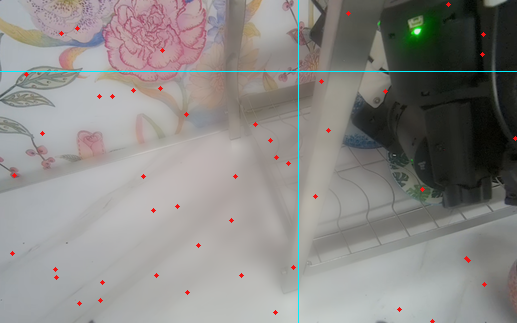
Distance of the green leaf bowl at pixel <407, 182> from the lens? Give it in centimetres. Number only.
40.0
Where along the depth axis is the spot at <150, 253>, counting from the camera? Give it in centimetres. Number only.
36.2
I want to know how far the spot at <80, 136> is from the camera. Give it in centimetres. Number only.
46.8
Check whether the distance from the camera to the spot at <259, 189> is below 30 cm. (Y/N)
N
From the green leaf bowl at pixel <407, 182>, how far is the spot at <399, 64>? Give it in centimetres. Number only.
26.1
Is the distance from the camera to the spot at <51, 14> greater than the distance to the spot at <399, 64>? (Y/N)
Y
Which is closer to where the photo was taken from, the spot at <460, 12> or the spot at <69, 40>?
spot at <460, 12>
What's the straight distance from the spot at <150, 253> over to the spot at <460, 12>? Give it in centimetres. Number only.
37.8
